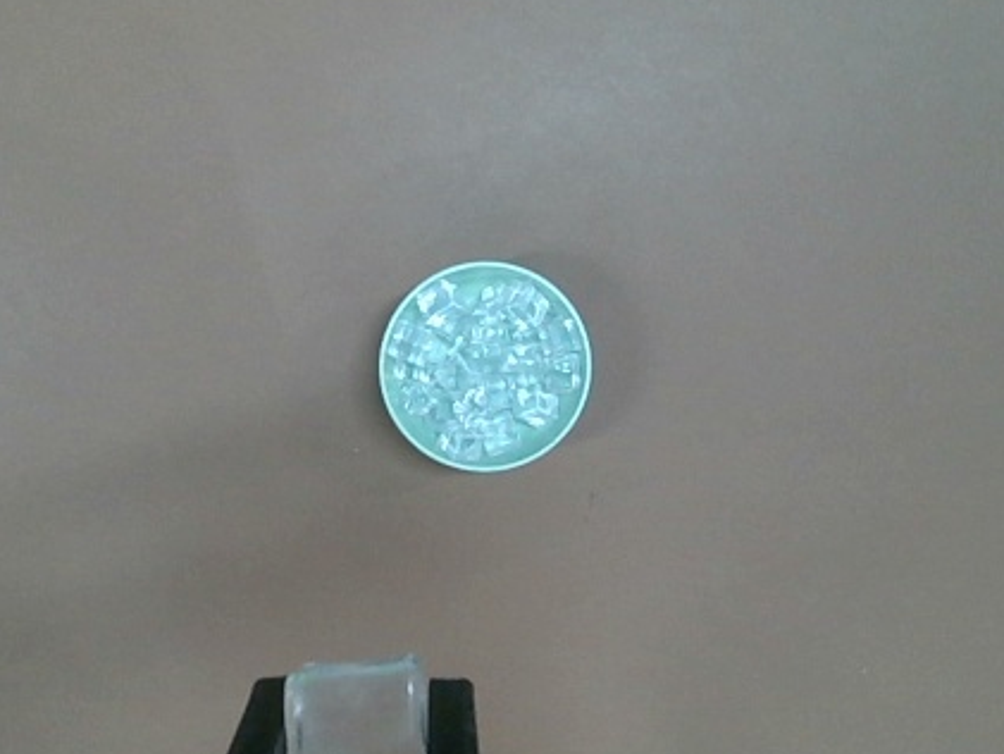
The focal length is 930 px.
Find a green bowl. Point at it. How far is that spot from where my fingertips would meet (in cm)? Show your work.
Where the fingertips would meet: pixel (361, 729), depth ≈ 16.4 cm
Green bowl: pixel (482, 347), depth ≈ 60.1 cm
Ahead = object depth − fingertip depth = 60.1 − 16.4 = 43.7 cm
Right of the fingertips ≈ 5.0 cm
Down from the fingertips ≈ -8.9 cm
Total distance = √(ahead² + right² + down²) = √(43.7² + 5.0² + (-8.9)²) = 44.9 cm
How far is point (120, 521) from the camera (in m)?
0.662
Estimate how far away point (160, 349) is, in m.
0.640
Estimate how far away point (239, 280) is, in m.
0.631
